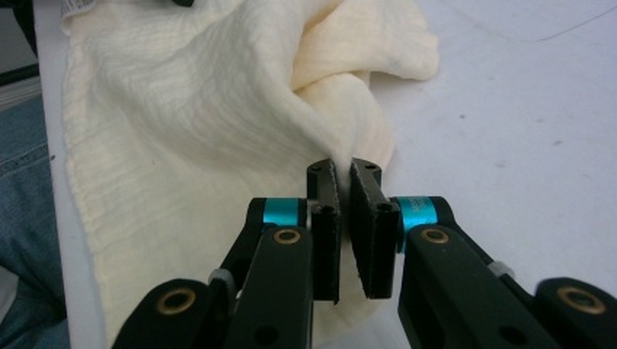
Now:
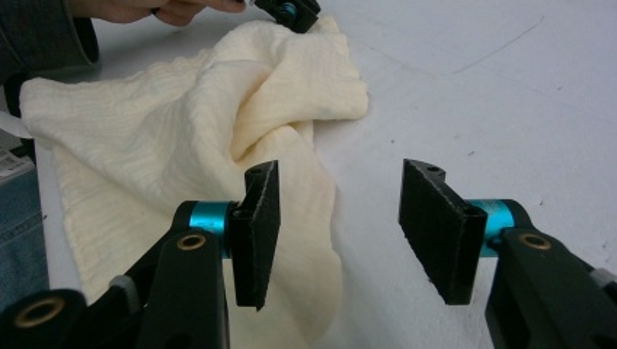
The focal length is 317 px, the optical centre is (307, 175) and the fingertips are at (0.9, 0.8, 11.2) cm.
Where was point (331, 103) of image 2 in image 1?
[403, 54]
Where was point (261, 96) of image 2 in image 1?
[326, 30]
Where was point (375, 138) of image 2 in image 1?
[441, 109]
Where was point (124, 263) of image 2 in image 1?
[133, 217]
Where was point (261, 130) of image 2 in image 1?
[320, 72]
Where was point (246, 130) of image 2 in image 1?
[302, 69]
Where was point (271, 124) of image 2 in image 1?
[334, 67]
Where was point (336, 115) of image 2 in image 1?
[405, 71]
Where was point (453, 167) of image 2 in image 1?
[533, 158]
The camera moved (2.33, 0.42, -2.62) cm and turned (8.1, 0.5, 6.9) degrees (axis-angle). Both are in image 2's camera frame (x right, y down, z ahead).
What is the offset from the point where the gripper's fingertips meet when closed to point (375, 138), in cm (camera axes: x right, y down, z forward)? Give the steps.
Match in image 1: (441, 109)
Lens distortion: small
Without the rotation = (441, 109) rotated by (-8.1, -0.5, -6.9) degrees = (429, 140)
Disparity in x = 429 − 375 = 54 px
Pixels from centre = 429 − 307 = 122 px
Depth = (focal length × move right − pixels from centre × move ahead) ÷ disparity = (317 × 2.33 − 122 × (-2.62)) ÷ 54 = (738.61 − (-319.64)) ÷ 54 = 1058.25 ÷ 54 = 19.6 cm
Right of the camera = (x − centre x) × depth ÷ focal length = (375 − 307) × 19.6 ÷ 317 = 4.2 cm
Down from the camera = (y − centre y) × depth ÷ focal length = (138 − 175) × 19.6 ÷ 317 = -2.3 cm
From the fingertips = (right, down, depth) − fingertips = (4.2, -2.3, 19.6) − (0.9, 0.8, 11.2) = (3.3, -3.1, 8.4) cm
If I closed now, would that point be between the fingertips? no
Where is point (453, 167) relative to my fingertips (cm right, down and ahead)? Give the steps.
Match in image 1: (533, 158)
Lens distortion: small
Without the rotation = (533, 158) rotated by (-8.1, -0.5, -6.9) degrees = (527, 176)
Disparity in x = 527 − 453 = 74 px
Pixels from centre = 527 − 307 = 220 px
Depth = (focal length × move right − pixels from centre × move ahead) ÷ disparity = (317 × 2.33 − 220 × (-2.62)) ÷ 74 = (738.61 − (-576.4)) ÷ 74 = 1315.01 ÷ 74 = 17.8 cm
Right of the camera = (x − centre x) × depth ÷ focal length = (453 − 307) × 17.8 ÷ 317 = 8.2 cm
Down from the camera = (y − centre y) × depth ÷ focal length = (167 − 175) × 17.8 ÷ 317 = -0.4 cm
From the fingertips = (right, down, depth) − fingertips = (8.2, -0.4, 17.8) − (0.9, 0.8, 11.2) = (7.3, -1.2, 6.6) cm
If I closed now, would that point be between the fingertips? no
